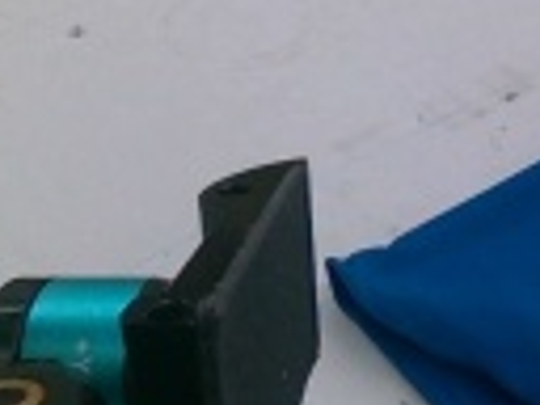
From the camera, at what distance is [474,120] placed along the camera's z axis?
27.2 centimetres

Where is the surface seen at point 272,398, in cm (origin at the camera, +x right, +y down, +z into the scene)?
(0.1, 1.9, 9.2)

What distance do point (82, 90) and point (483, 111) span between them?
0.415 feet

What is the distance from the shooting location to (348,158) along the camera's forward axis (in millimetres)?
268

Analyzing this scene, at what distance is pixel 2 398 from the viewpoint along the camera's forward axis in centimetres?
7.5

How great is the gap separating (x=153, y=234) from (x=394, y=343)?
77mm

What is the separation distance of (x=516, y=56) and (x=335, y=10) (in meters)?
0.069

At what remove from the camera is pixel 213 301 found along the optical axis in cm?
8.0

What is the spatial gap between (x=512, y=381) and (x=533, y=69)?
0.428 ft

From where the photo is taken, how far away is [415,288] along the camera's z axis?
214 millimetres

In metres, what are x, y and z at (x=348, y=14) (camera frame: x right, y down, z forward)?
(0.028, -0.065, 0.322)

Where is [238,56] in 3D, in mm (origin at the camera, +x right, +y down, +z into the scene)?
(-9, -48, 311)

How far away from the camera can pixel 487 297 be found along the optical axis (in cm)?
20.9

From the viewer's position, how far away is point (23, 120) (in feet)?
0.987

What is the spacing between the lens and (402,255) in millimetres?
227

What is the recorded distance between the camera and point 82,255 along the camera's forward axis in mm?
253
